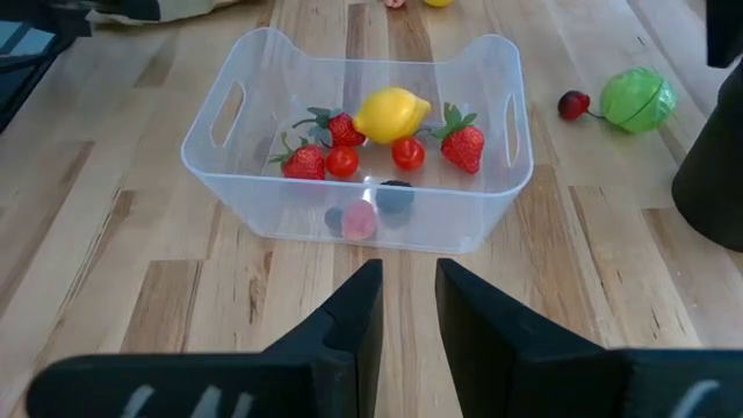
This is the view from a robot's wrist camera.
Looking through the camera, the red cherry at [574, 103] is about 31.8 cm away.
The yellow lemon at [388, 120] is roughly 4.4 cm across.
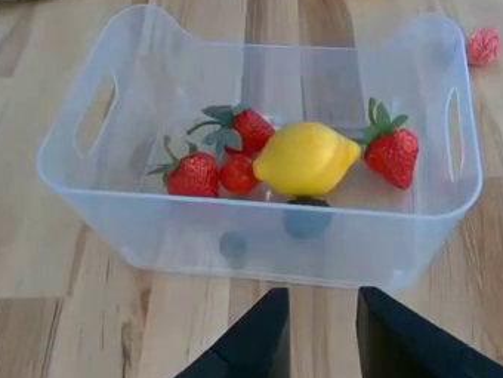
Looking through the camera, the lemon at [309, 154] is about 26.8 cm away.
The lemon at [309, 154] is roughly 4.6 cm across.
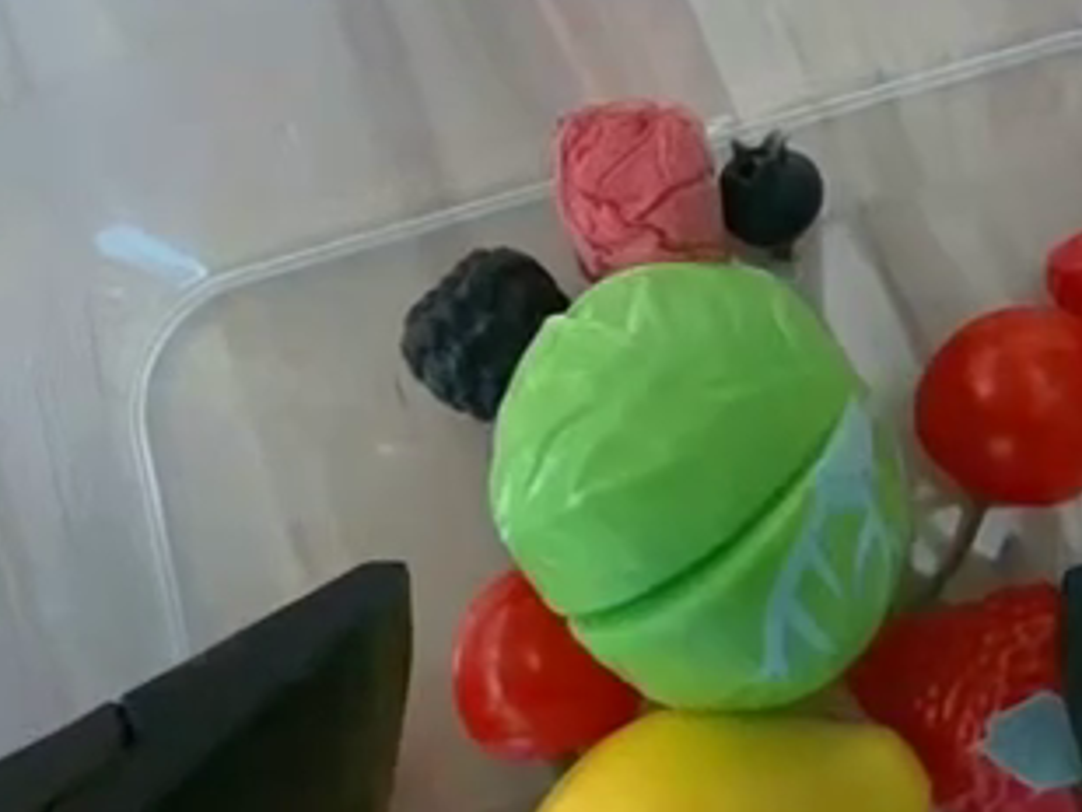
Looking through the camera, the small round green toy cabbage at [698, 470] is about 11.3 cm away.
The small round green toy cabbage at [698, 470] is roughly 4.0 cm across.
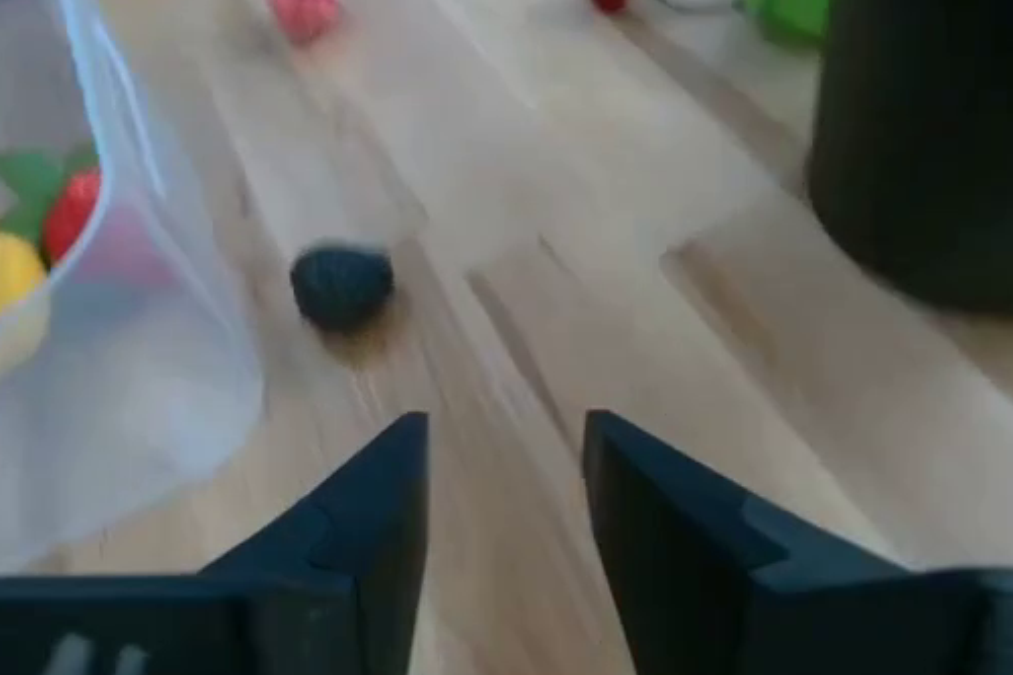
Looking through the camera, the black pot at [951, 128] is about 12.8 cm away.
The small dark berry at [343, 274] is roughly 2.7 cm across.
